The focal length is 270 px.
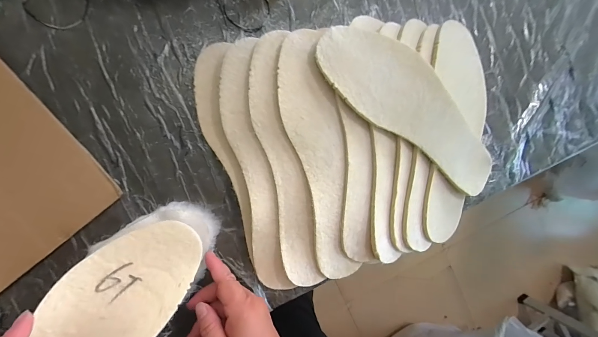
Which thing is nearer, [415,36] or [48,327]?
[48,327]

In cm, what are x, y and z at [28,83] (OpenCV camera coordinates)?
(-29.2, -9.1, 29.5)

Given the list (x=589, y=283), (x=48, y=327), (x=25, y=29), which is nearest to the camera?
(x=48, y=327)

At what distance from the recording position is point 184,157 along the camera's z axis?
321 mm

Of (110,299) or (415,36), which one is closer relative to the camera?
(110,299)

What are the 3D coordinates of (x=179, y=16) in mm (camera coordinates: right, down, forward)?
(-138, -175, 316)

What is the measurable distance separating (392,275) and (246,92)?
133.7cm

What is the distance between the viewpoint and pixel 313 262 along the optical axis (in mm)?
307

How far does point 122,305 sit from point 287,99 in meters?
0.253

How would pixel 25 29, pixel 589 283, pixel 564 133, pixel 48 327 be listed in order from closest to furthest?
pixel 48 327, pixel 25 29, pixel 564 133, pixel 589 283

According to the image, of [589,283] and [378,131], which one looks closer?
[378,131]

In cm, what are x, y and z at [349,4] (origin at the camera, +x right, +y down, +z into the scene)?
(6.3, -20.4, 34.2)

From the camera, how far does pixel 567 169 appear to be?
1.116m

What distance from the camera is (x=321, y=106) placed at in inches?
11.84

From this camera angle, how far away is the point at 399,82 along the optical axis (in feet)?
1.005

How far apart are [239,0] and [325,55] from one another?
0.129m

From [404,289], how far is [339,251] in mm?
1241

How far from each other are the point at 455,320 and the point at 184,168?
1440 mm

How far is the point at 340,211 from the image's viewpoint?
1.008ft

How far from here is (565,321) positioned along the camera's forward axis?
45.36 inches

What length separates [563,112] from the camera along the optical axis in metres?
0.379

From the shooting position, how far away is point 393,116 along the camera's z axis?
307 millimetres

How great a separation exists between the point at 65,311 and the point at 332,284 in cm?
107.2
